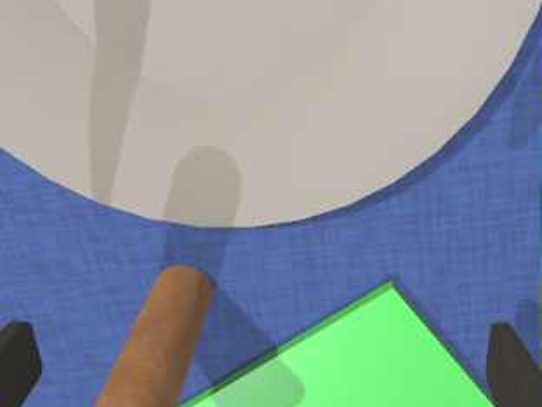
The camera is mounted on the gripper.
(1) Is the cylinder seen at x=143, y=388 or is the spot at pixel x=355, y=228 the farther one from the camera?
Solution: The spot at pixel x=355, y=228
(2) Is the spot at pixel x=51, y=352 or is the spot at pixel x=257, y=197 the farther one from the camera?
Solution: The spot at pixel x=51, y=352
(3) Please tell me the depth of the spot at pixel x=277, y=195 as seen from the camera. Measure in metres.
Solution: Approximately 0.158 m
